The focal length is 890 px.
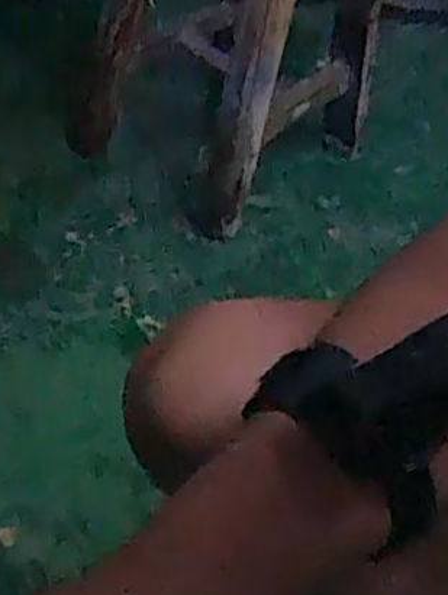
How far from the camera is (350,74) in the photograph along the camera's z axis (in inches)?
45.40

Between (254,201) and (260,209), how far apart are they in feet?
0.057

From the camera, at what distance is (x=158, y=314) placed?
3.380 ft

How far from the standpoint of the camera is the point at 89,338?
1.014 metres

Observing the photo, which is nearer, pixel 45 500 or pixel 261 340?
pixel 261 340

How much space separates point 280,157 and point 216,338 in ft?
2.403

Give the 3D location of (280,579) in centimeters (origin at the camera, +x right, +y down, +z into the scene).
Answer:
(1.8, 9.1, 28.5)

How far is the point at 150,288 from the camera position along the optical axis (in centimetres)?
103.7

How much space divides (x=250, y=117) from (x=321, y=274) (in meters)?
0.227

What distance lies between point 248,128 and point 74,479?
44.7 cm

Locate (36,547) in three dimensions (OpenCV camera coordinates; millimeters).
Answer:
(-174, 234, 809)

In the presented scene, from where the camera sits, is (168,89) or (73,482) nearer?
(73,482)

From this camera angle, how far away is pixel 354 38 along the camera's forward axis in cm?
110.6

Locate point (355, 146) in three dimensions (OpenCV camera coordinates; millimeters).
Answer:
(180, -206, 1237)

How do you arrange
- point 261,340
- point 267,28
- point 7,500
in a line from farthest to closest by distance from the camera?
point 267,28 → point 7,500 → point 261,340

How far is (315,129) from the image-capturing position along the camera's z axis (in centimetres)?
115.9

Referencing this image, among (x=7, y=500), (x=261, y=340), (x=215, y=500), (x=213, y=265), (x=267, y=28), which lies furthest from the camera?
(x=213, y=265)

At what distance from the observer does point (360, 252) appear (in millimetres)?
1155

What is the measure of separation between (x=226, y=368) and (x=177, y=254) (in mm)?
680

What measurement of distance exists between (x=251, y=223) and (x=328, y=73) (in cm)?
20.8

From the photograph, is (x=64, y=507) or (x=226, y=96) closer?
(x=64, y=507)

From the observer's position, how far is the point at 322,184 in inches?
48.05

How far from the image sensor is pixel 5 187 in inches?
46.22
